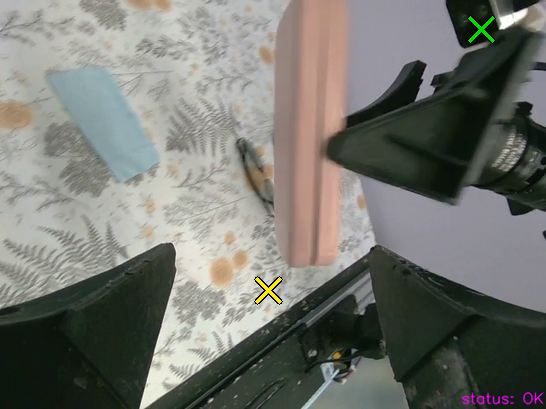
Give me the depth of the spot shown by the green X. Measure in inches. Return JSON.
{"answer_in": 9}
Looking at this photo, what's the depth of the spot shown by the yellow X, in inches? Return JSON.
{"answer_in": 22}
